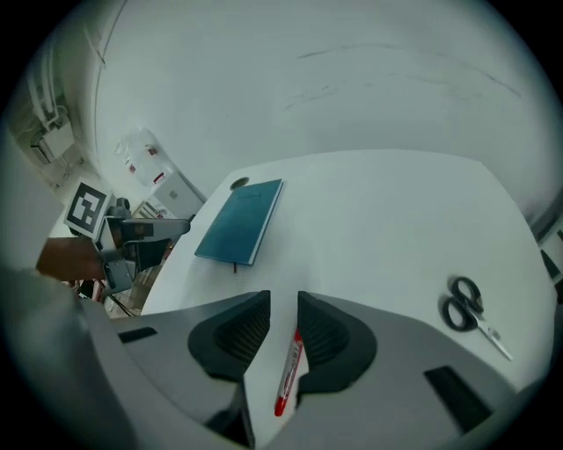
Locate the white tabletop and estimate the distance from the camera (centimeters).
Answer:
[377, 220], 18.1 centimeters

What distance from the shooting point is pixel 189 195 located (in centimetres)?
105.5

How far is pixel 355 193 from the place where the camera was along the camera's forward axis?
8.96 inches

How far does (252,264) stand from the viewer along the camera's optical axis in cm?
20.0

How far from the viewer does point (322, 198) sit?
246mm

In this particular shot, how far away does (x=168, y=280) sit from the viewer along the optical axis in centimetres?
23.6

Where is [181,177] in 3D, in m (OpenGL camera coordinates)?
(-0.881, 0.413, -0.961)

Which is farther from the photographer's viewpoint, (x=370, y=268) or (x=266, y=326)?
(x=370, y=268)

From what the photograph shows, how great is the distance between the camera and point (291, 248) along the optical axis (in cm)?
20.0

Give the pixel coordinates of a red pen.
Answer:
[288,370]

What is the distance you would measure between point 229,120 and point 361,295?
0.788m

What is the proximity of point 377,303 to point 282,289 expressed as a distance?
11.6 cm

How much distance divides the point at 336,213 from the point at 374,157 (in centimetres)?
22.3

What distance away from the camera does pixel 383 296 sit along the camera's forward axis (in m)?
0.119

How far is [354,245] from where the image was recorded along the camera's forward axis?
170 mm

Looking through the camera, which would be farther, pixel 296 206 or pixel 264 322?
pixel 296 206

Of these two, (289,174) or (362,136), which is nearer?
(289,174)

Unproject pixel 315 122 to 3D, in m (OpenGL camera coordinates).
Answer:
(0.129, 0.407, -0.441)

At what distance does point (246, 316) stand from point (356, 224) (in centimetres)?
18.8
